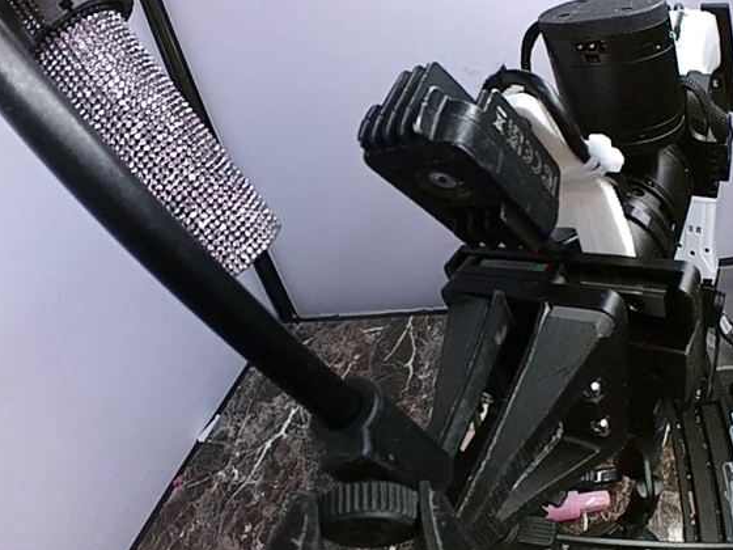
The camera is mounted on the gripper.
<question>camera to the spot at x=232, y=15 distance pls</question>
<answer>665mm</answer>
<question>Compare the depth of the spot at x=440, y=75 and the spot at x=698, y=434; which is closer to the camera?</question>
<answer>The spot at x=440, y=75</answer>
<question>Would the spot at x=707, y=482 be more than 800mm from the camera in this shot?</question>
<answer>No</answer>
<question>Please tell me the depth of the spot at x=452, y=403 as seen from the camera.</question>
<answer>137mm</answer>
